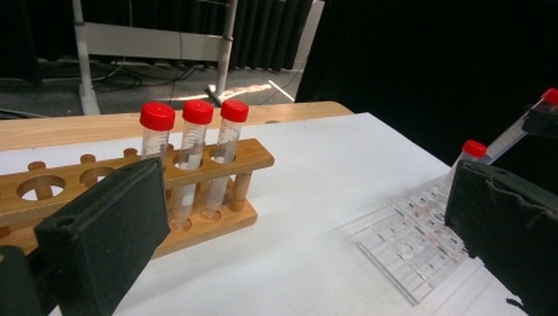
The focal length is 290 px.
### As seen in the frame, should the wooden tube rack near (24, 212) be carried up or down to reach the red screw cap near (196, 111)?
Up.

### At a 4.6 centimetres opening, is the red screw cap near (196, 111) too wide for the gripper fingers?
No.

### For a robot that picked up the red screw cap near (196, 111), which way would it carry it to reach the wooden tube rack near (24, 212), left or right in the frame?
Left.

